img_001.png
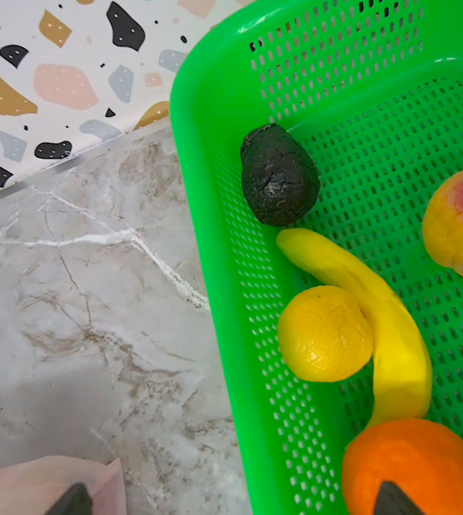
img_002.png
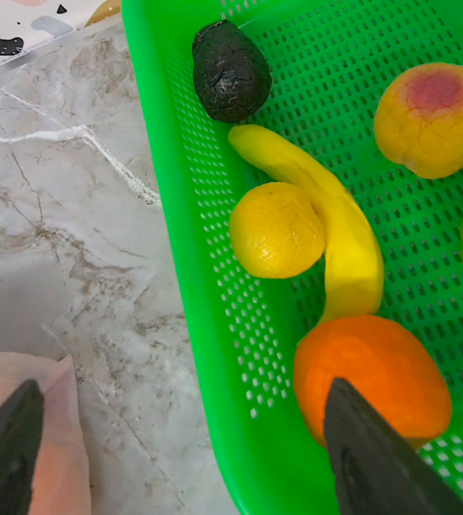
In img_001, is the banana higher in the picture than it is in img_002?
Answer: no
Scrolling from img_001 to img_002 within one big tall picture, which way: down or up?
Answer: down
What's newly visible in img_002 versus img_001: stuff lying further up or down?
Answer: down
